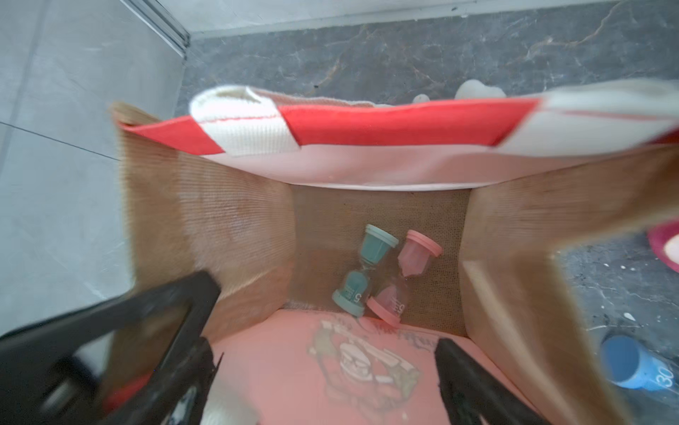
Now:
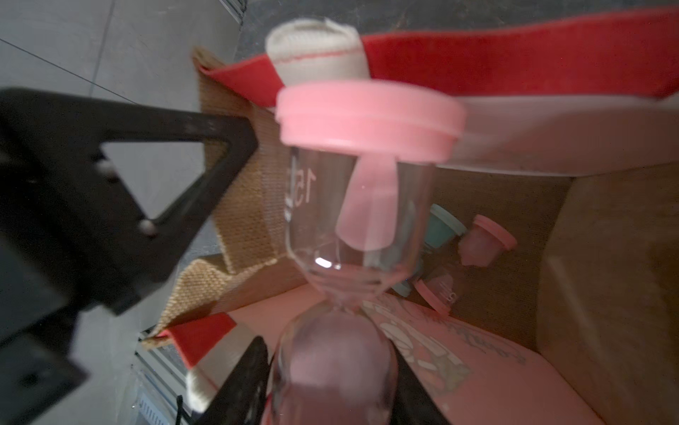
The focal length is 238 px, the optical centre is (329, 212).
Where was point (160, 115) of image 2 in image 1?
moved
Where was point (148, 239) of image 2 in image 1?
moved
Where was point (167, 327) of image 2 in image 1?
moved
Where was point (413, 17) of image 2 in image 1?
[344, 61]
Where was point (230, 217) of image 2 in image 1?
moved
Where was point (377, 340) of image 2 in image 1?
moved
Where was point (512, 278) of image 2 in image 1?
[441, 279]
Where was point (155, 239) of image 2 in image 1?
moved
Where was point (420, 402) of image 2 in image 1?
on the gripper
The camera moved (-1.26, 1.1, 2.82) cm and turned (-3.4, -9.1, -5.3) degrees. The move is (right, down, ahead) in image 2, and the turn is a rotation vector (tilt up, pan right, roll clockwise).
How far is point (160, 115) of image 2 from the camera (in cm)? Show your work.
Match in image 1: it moved, so can't triangulate
Estimated depth ≈ 9.4 cm
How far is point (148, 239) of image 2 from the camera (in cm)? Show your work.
Match in image 1: it moved, so can't triangulate
Estimated depth ≈ 8.7 cm
